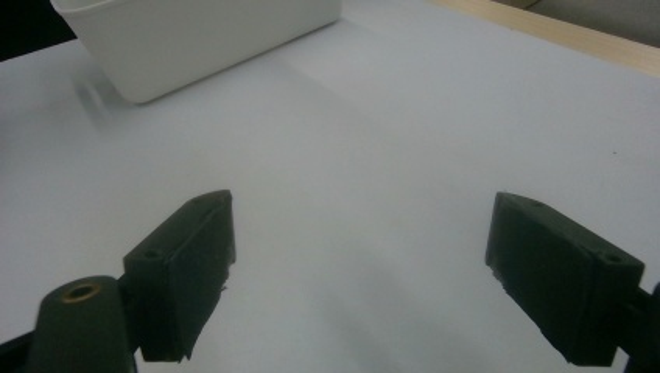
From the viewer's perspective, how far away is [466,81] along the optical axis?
30.7 cm

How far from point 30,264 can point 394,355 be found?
23.6 centimetres

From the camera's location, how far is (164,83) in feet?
1.055

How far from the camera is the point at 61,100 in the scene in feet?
1.131

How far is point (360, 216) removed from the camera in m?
0.223

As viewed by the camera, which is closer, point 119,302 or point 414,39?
point 119,302

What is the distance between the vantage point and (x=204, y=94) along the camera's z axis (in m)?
0.331

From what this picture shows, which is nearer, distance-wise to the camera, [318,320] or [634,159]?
[318,320]

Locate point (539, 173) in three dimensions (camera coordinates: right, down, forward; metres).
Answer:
(0.145, -0.009, 0.232)

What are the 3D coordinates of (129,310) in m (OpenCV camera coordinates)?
(-0.039, 0.024, 0.065)

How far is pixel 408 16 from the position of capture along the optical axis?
0.401m

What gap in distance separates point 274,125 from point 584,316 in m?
0.257

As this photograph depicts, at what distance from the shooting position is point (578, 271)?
0.068 m

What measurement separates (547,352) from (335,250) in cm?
11.8

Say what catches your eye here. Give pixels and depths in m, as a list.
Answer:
- bin (195,39): 0.315 m

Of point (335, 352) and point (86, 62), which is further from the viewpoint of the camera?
point (86, 62)

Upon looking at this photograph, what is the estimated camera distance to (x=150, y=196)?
0.251 meters

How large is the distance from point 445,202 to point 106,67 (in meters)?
0.303
